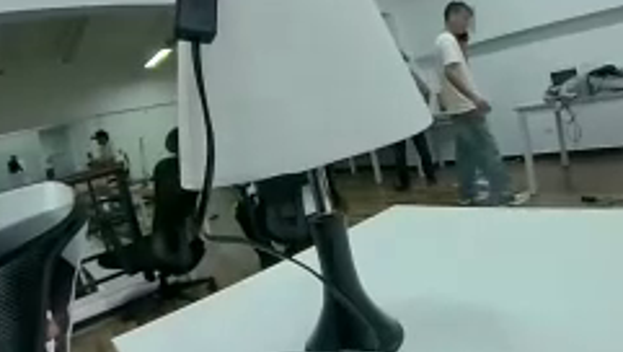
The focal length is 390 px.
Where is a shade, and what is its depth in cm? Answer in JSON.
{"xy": [308, 73], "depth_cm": 24.2}
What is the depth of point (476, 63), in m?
4.146
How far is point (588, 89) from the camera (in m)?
2.431
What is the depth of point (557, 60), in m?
3.524
